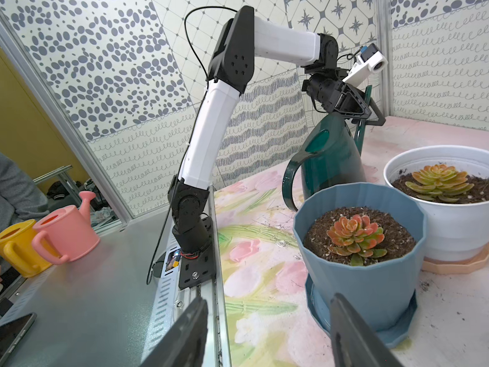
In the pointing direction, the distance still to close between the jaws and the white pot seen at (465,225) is 12.6 cm.
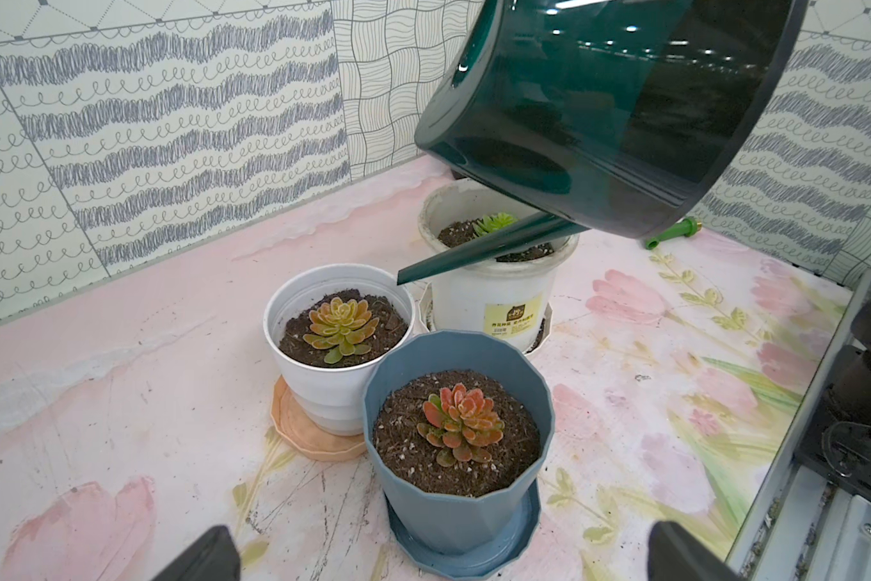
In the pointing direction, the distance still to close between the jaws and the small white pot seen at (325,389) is 21.8 cm.
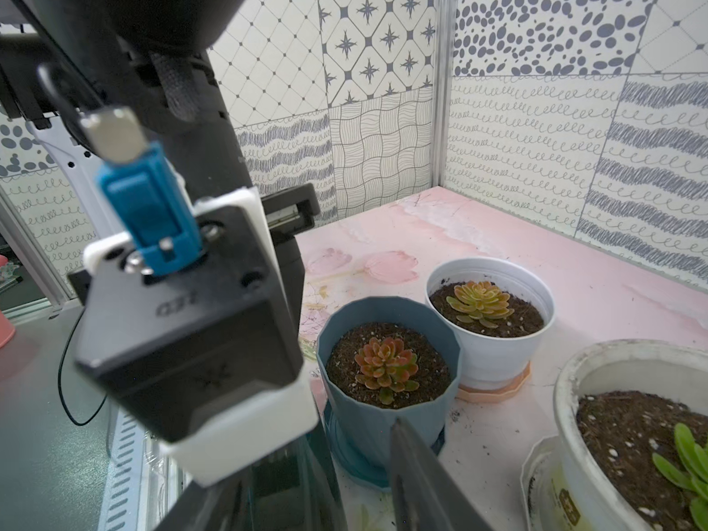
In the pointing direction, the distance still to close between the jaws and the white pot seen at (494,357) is 17.1 cm.
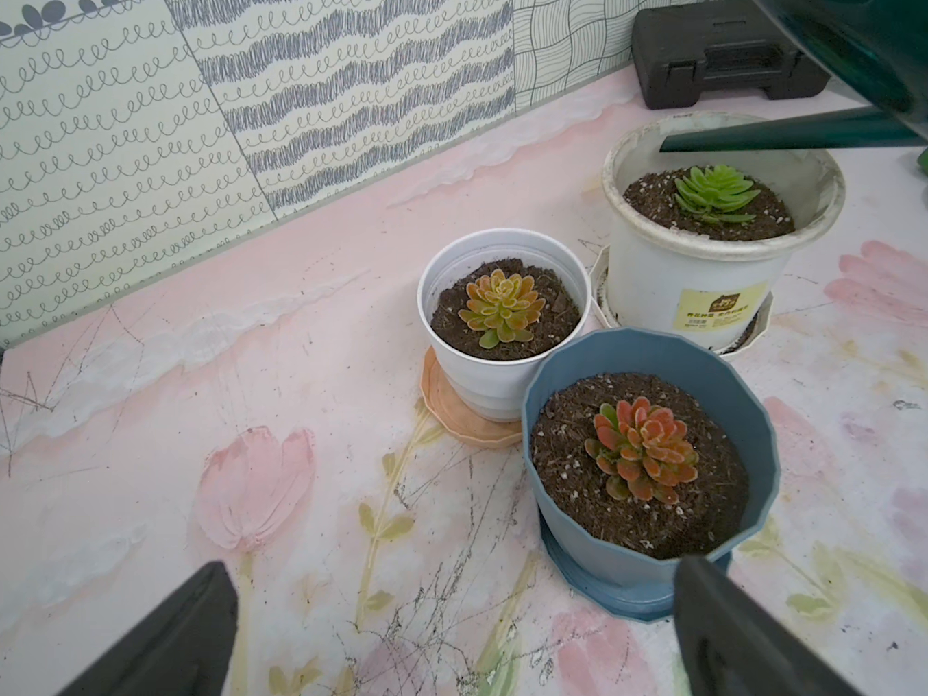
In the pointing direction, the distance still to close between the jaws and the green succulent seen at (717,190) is 31.2 cm.
